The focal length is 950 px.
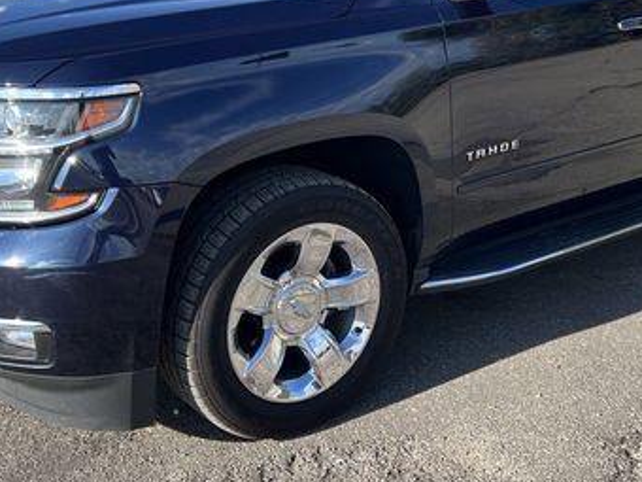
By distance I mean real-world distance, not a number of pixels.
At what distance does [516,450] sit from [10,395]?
156cm

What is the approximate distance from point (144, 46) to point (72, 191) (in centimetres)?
44

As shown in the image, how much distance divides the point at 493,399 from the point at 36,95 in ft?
6.10

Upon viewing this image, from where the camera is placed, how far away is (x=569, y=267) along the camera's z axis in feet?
14.9

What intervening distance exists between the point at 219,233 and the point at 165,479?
2.59 ft

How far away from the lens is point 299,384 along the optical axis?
311 cm

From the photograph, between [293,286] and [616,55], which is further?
[616,55]

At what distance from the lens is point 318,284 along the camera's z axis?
3037mm

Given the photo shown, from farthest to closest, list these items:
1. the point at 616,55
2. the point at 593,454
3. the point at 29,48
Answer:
the point at 616,55 > the point at 593,454 > the point at 29,48

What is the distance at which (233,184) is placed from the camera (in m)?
2.86

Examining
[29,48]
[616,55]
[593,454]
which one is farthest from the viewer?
[616,55]

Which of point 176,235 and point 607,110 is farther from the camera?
point 607,110

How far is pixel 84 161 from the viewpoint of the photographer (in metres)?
2.51

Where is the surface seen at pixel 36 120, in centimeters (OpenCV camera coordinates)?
(-74, -32, 250)

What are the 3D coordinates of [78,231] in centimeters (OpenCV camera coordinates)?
(-64, -3, 254)

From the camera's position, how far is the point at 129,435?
319cm

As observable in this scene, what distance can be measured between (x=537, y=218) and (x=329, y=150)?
3.39 feet

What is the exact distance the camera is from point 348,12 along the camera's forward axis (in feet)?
9.71

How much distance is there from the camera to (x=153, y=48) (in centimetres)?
261

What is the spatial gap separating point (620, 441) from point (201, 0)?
1945 mm

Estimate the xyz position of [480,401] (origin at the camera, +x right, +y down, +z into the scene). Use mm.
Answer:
(559, 560, 3353)

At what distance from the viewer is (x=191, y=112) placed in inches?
103

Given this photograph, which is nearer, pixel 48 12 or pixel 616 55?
pixel 48 12
